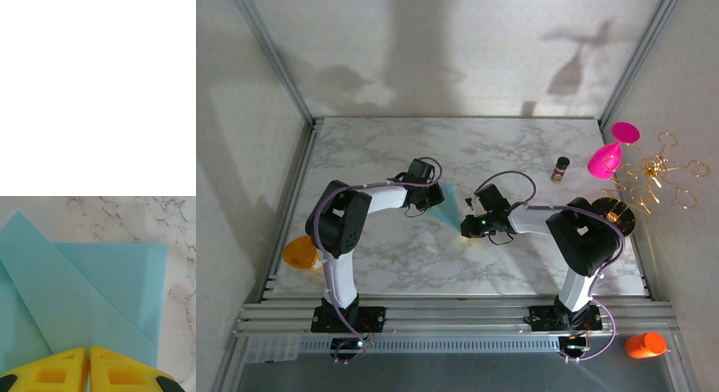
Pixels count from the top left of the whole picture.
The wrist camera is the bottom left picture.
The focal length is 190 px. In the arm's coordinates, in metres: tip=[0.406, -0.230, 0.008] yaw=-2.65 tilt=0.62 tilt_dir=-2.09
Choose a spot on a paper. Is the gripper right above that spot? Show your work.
Paper: pixel (75, 291)
Spot straight below the gripper: (86, 355)
Error right in the picture ≈ -0.006 m
Error up in the picture ≈ 0.033 m
Picture right, in the arm's axes = (cos(yaw), sin(yaw)) = (cos(-2.65), sin(-2.65)) = (-0.882, -0.472)
Picture up, in the arm's axes = (-sin(yaw), cos(yaw)) = (0.472, -0.882)
Move = error right × picture right + error up × picture up = -0.006 × (-0.882, -0.472) + 0.033 × (0.472, -0.882) = (0.021, -0.026) m
New position = tip + move = (0.406, -0.230) + (0.021, -0.026) = (0.427, -0.256) m
Length of the move = √(0.021² + (-0.026)²) = 0.033 m
Lined up (within 0.02 m)? 0.033 ≥ 0.02, so no
